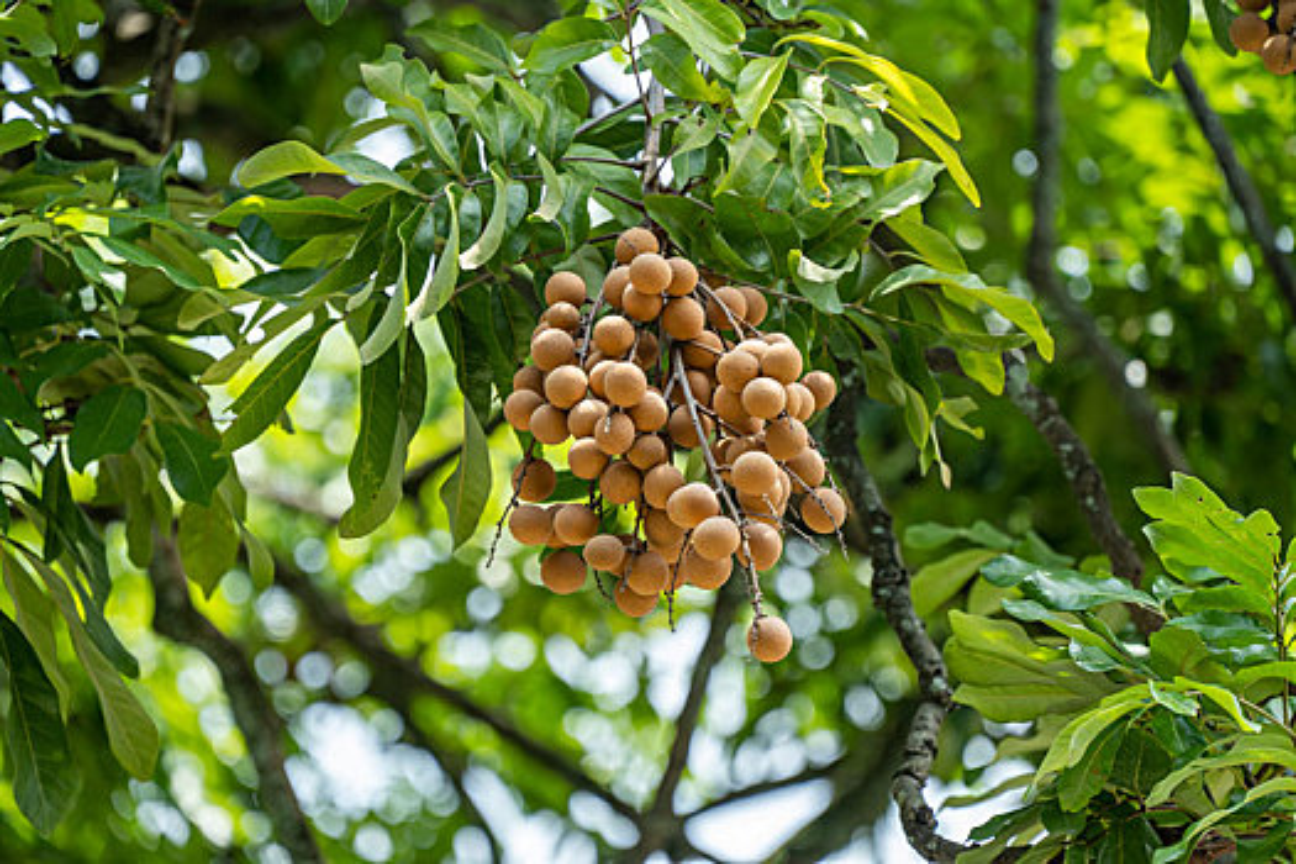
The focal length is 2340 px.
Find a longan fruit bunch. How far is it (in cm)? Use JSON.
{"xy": [667, 411], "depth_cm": 127.5}
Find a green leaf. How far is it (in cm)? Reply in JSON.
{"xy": [467, 482], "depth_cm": 144.9}
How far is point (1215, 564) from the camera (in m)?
1.463
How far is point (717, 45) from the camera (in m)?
1.375
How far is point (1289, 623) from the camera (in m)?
1.470
